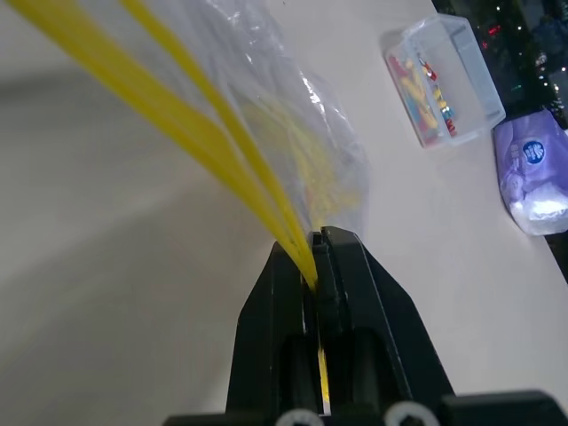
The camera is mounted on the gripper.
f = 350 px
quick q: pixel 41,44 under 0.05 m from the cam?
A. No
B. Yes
A
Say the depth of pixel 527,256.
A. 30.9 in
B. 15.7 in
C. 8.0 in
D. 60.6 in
B
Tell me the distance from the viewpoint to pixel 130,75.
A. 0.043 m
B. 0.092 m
B
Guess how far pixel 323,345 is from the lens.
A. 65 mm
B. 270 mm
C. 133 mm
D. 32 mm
A
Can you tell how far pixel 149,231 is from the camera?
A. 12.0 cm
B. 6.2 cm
A
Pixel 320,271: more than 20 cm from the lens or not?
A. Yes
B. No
B
